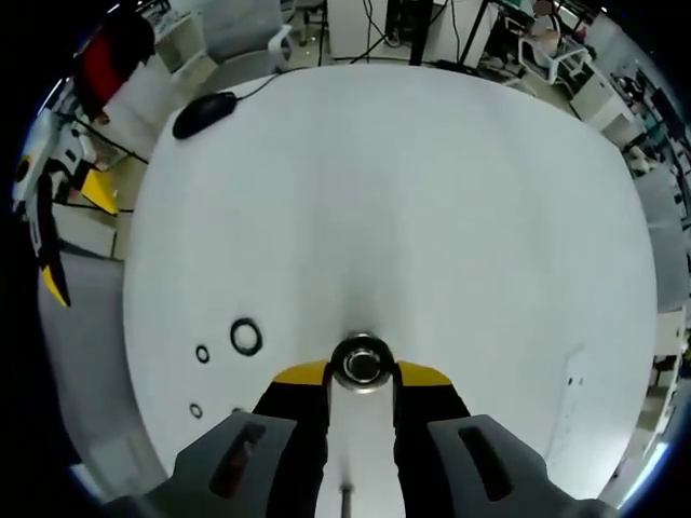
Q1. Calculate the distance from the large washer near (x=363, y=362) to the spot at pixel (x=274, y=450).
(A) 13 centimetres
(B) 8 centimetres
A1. (B) 8 centimetres

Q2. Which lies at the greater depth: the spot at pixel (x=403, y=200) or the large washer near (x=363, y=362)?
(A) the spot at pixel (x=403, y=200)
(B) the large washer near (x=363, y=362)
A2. (A) the spot at pixel (x=403, y=200)

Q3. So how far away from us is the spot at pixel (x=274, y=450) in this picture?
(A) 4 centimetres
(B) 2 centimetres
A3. (A) 4 centimetres

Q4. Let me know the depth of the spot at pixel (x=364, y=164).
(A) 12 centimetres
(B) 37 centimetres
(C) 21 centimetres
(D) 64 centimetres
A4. (C) 21 centimetres

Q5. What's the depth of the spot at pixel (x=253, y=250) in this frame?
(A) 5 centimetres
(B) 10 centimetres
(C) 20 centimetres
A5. (C) 20 centimetres

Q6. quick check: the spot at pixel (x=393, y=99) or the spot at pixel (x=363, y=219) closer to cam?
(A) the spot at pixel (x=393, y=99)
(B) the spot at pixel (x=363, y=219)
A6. (B) the spot at pixel (x=363, y=219)

